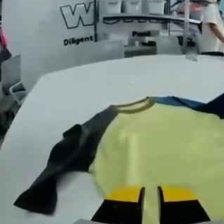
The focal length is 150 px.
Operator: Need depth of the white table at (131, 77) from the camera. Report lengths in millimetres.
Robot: 689 millimetres
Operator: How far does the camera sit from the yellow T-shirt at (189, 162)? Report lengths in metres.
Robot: 0.232 metres
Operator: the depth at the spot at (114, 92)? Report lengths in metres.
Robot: 0.554 metres
